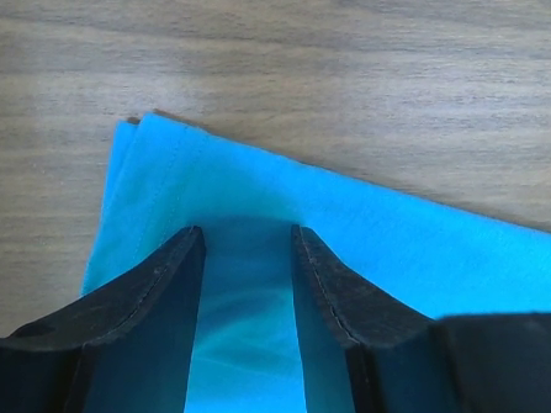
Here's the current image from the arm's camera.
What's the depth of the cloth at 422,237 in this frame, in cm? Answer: 15.9
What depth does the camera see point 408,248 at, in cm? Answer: 15.9
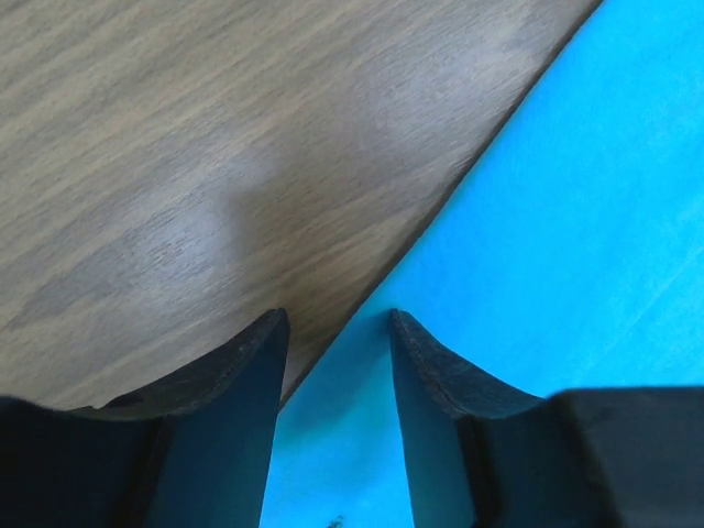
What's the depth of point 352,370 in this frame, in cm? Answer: 15.7
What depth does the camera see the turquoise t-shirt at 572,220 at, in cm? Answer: 15.2
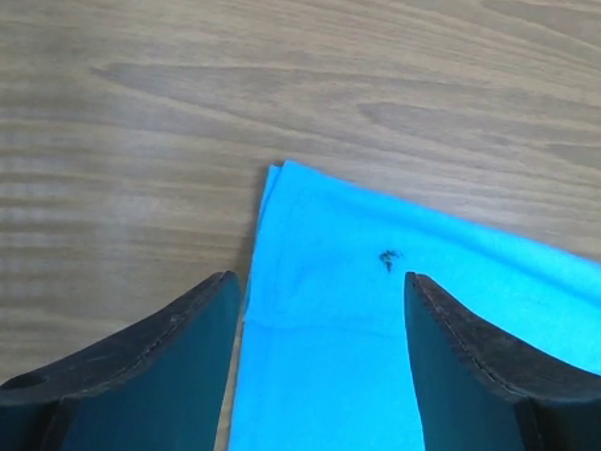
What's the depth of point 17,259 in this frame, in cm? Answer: 22.6
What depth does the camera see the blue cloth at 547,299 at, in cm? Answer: 28.1
